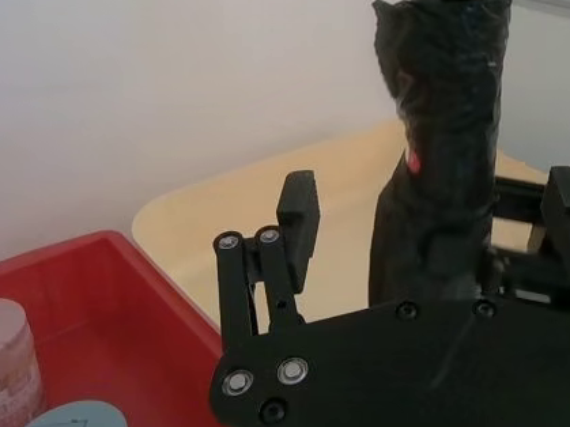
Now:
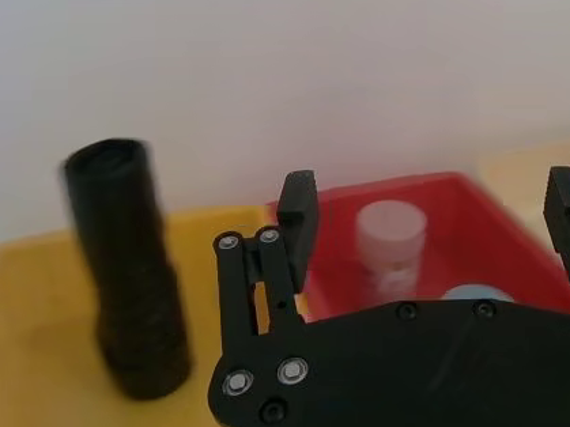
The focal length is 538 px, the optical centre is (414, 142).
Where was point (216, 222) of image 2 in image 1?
out of view
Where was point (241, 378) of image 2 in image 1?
on the gripper
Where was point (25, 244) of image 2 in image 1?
out of view
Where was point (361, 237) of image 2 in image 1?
out of view
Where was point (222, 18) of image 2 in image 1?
out of view
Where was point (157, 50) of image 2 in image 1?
out of view
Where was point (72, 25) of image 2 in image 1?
out of view
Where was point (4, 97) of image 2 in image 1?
out of view
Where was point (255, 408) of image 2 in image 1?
on the gripper
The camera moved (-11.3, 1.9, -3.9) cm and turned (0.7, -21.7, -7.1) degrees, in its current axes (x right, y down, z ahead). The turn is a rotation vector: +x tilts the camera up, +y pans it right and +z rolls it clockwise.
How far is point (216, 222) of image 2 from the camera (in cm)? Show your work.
Match in image 1: out of view, so can't triangulate
Depth by eye ≈ 43.7 cm
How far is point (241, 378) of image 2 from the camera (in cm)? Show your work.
Match in image 1: it moves with the camera, so can't triangulate
Depth by eye ≈ 11.0 cm
